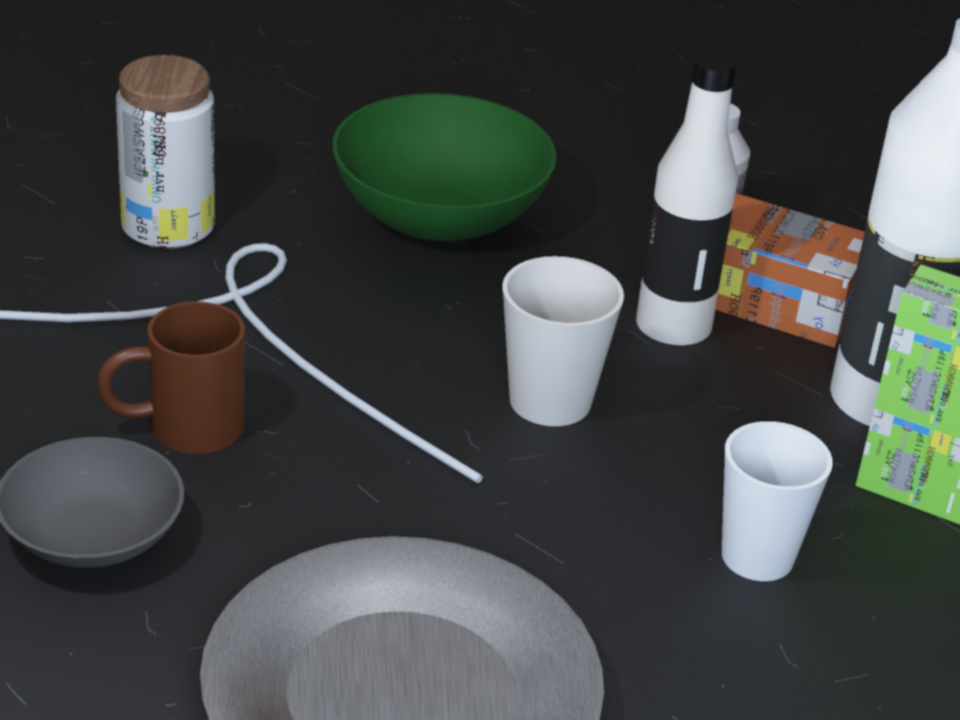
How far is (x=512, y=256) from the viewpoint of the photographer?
5.321ft

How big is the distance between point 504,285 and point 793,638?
32.4cm

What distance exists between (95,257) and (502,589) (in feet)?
1.625

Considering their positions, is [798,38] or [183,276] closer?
[183,276]

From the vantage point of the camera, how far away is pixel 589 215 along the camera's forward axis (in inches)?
66.19

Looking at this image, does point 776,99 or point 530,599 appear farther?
point 776,99

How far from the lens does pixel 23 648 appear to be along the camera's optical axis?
1227 millimetres

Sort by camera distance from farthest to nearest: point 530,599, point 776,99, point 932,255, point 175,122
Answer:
point 776,99 > point 175,122 > point 932,255 > point 530,599

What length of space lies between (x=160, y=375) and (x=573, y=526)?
11.88 inches

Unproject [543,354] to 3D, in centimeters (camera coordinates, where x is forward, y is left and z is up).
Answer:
(139.8, -4.5, 0.4)

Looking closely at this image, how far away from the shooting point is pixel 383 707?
120.4cm

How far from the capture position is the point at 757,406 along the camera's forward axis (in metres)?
1.482

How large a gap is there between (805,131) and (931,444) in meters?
0.534

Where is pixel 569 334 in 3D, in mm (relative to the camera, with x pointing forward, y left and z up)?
(1382, -62, 18)

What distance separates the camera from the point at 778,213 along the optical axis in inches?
62.33

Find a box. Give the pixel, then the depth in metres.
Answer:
(788, 270), 1.531 metres

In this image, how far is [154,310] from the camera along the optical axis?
151.5 centimetres

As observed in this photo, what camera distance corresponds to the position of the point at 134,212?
1.575m
